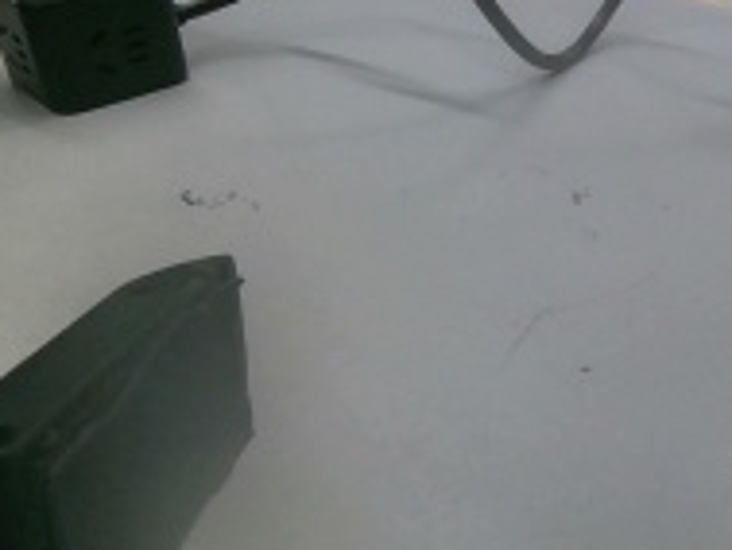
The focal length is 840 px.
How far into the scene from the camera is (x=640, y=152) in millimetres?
297

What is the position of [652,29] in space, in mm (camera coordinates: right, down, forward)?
(145, -125, 405)

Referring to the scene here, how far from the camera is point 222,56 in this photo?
413 millimetres

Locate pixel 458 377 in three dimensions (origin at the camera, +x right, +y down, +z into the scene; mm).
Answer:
(24, 26, 211)

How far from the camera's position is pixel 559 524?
0.560 ft

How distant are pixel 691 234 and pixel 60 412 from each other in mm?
220

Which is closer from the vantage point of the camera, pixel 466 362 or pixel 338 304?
pixel 466 362

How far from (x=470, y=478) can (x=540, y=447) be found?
0.058ft

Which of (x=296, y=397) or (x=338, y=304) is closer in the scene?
(x=296, y=397)

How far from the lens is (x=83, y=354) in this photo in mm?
79

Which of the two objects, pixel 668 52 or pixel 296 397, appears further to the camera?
pixel 668 52

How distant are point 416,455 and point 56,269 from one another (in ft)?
0.446

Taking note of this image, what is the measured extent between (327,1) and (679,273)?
306mm

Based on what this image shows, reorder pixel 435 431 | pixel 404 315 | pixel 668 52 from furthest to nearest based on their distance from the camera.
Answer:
1. pixel 668 52
2. pixel 404 315
3. pixel 435 431

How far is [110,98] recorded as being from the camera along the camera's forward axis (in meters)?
0.374

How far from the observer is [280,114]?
355 millimetres

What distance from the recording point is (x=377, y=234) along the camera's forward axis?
271 millimetres

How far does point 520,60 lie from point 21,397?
0.344 meters

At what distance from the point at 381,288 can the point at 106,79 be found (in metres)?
0.184

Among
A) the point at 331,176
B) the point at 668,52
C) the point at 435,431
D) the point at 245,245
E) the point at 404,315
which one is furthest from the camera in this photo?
the point at 668,52

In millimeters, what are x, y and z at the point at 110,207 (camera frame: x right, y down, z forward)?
(-82, -23, 302)

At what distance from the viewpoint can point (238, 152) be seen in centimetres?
32.6

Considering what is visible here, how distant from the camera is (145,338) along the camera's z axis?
81mm
